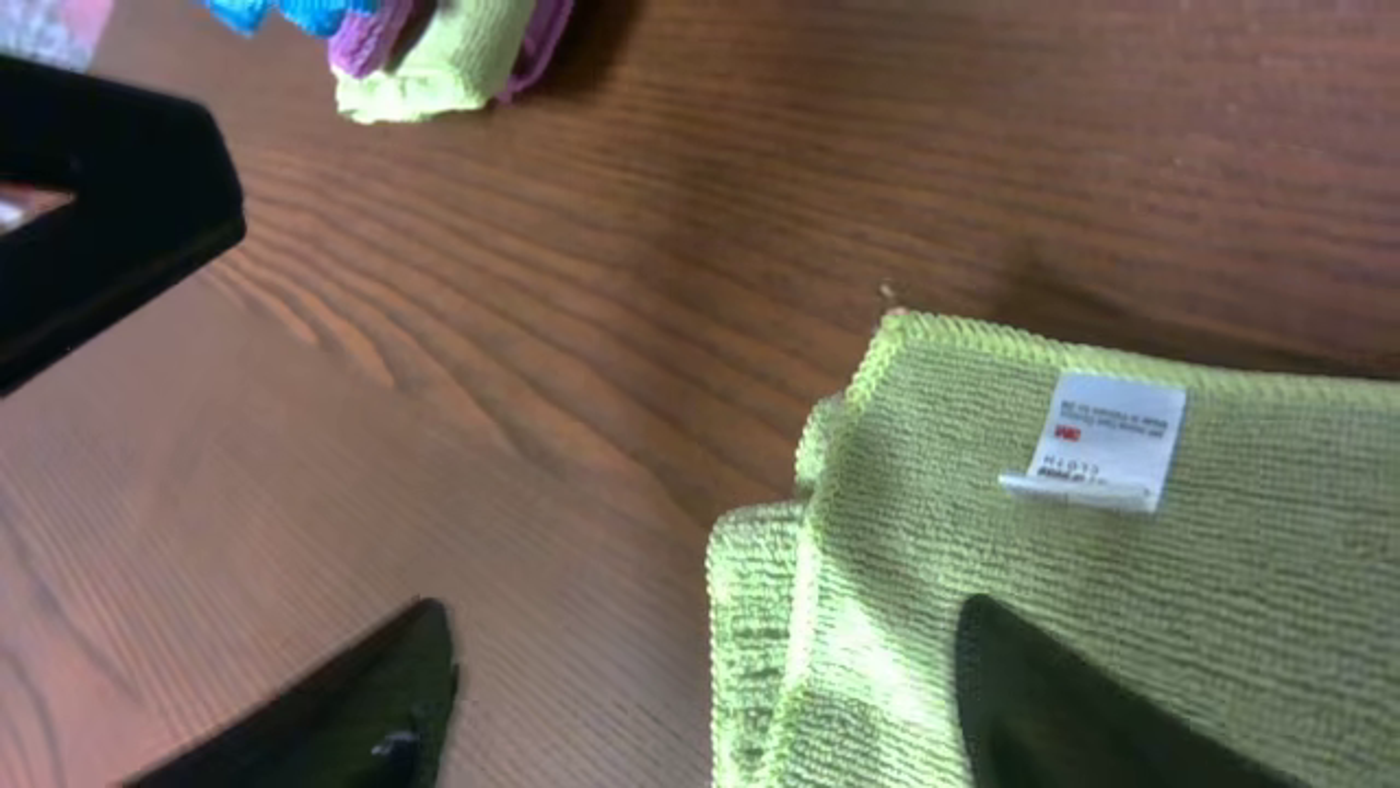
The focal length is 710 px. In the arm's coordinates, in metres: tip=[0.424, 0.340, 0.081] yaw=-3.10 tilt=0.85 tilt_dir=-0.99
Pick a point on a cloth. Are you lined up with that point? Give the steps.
Cloth: pixel (1051, 570)
Spot straight below the gripper: (814, 635)
Error right in the picture ≈ 0.041 m
Error up in the picture ≈ 0.010 m
Picture right, in the arm's axes = (cos(yaw), sin(yaw)) = (cos(-3.10), sin(-3.10)) = (-0.999, -0.042)
Picture up, in the arm's axes = (-sin(yaw), cos(yaw)) = (0.042, -0.999)
Move = error right × picture right + error up × picture up = 0.041 × (-0.999, -0.042) + 0.010 × (0.042, -0.999) = (-0.041, -0.012) m
New position = tip + move = (0.424, 0.340) + (-0.041, -0.012) = (0.383, 0.328) m
Length of the move = √((-0.041)² + (-0.012)²) = 0.043 m
Lined up (within 0.02 m)? 0.043 ≥ 0.02, so no
